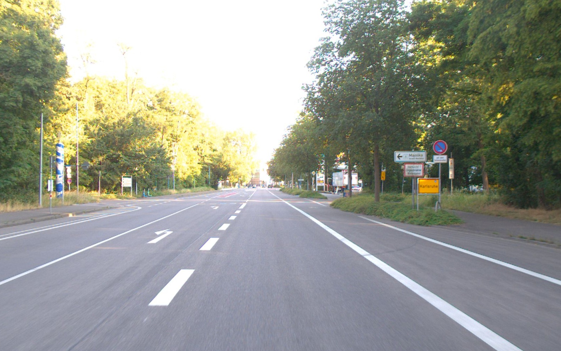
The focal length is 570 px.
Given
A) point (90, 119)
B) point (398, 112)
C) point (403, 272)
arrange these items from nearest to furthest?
point (403, 272), point (398, 112), point (90, 119)

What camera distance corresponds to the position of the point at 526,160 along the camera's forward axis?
3041 centimetres

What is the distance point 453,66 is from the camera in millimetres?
30465

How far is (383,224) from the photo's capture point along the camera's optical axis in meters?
23.8

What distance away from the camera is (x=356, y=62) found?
101 ft

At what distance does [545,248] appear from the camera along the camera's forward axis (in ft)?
51.0

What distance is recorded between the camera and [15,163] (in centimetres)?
3460

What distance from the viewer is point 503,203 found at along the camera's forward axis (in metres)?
33.0

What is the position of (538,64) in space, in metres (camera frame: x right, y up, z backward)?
(9.22, 3.78, -20.42)

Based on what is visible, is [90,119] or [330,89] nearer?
[330,89]

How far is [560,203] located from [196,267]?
21533mm

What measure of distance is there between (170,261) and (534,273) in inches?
279

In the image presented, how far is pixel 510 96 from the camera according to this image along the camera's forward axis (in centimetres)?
2217

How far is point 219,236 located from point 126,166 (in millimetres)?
53223

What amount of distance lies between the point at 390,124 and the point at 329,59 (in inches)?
223

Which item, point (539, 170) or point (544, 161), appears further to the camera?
point (539, 170)

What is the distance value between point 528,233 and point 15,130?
26.2m

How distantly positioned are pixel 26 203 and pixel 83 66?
1582 inches

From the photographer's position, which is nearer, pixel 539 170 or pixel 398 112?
pixel 539 170

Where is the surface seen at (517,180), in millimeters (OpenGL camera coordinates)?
(12967, -281, -31235)

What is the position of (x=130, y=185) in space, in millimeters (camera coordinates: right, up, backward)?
(-17841, -1163, -67241)

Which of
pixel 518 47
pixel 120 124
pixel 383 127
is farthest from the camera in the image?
pixel 120 124

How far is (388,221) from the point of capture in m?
26.0
